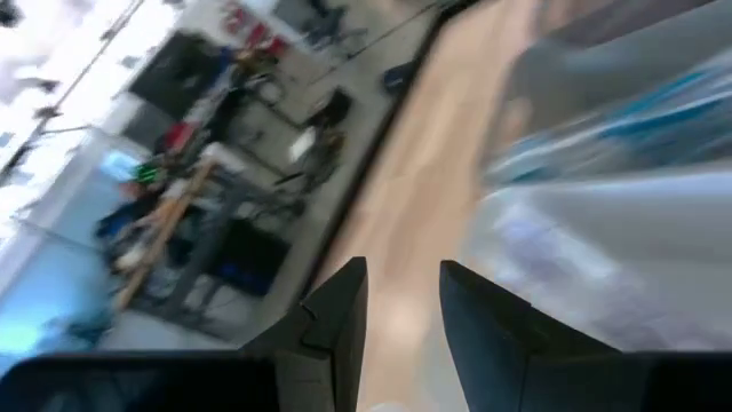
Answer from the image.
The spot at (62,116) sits 3.12 m from the camera.
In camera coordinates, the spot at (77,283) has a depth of 3.09 m.
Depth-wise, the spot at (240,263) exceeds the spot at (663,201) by 2.55 m.
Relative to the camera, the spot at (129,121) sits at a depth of 3.20 m.
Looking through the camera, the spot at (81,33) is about 3.23 m away.
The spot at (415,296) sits 0.36 m from the camera.
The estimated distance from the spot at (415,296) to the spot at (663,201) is 0.23 m.
